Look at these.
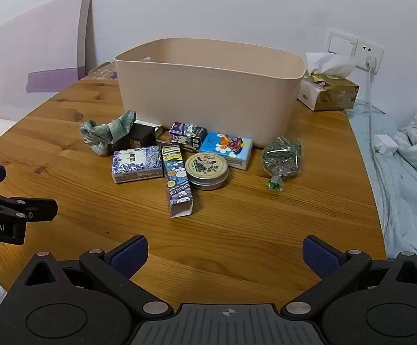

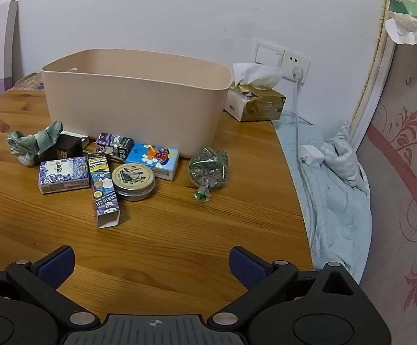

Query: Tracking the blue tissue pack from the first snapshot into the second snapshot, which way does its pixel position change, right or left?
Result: left
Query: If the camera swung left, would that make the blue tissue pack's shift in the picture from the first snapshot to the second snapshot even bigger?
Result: no
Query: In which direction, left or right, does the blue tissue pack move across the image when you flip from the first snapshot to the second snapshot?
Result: left
